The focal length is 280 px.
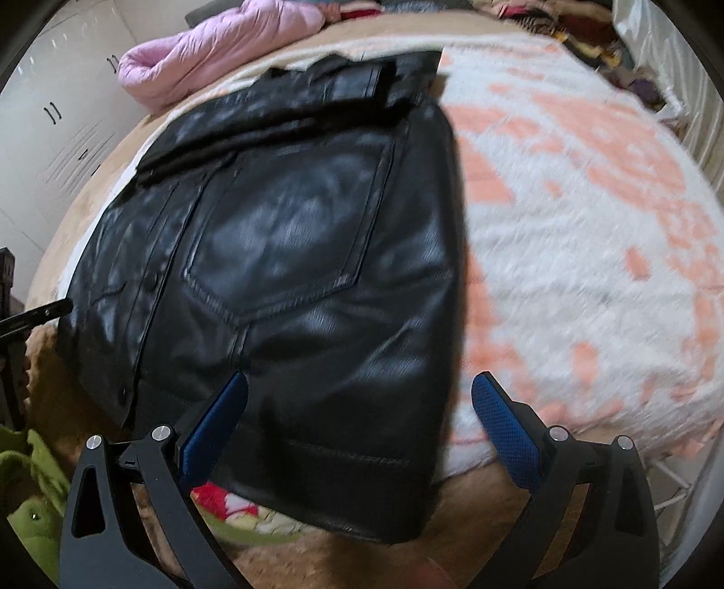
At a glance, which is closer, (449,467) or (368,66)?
(449,467)

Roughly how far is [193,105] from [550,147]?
685 millimetres

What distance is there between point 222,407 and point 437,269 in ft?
0.347

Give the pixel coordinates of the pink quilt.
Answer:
(217, 54)

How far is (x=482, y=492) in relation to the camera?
0.292ft

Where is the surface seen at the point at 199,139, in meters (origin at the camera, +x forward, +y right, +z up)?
(0.243, -0.185, 0.181)

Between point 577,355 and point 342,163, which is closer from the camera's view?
point 577,355

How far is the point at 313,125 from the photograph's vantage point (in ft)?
0.706

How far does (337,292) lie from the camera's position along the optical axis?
13.3 cm

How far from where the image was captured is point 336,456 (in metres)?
0.098

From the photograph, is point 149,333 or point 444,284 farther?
point 149,333

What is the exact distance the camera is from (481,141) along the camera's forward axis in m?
0.174

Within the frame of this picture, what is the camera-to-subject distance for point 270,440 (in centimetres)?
11.0

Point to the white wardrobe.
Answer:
(54, 135)

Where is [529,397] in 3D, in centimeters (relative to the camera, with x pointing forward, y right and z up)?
(10.0, 7.4, -4.4)

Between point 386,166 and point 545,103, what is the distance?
22.8 cm

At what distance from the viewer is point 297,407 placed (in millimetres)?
113

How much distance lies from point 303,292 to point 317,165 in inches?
4.21

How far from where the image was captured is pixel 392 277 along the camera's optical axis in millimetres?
127
